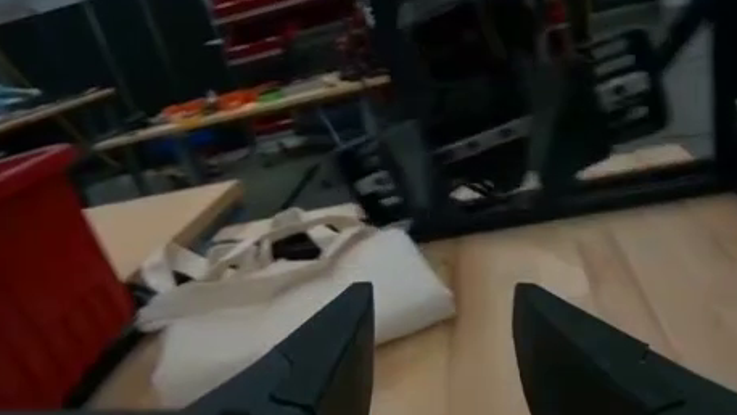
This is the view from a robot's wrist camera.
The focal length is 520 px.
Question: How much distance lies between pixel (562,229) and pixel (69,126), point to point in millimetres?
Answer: 3817 mm.

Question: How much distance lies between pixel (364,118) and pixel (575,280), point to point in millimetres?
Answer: 2661 mm.

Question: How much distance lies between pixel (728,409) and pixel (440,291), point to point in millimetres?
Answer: 449 mm.

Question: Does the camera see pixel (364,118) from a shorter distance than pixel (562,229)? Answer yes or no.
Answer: No.

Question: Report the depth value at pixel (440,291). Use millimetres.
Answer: 500 mm.

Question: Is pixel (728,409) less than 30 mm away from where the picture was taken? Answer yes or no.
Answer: No.

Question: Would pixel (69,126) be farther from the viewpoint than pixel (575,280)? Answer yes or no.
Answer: Yes.

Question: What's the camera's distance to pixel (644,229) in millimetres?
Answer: 568 mm.

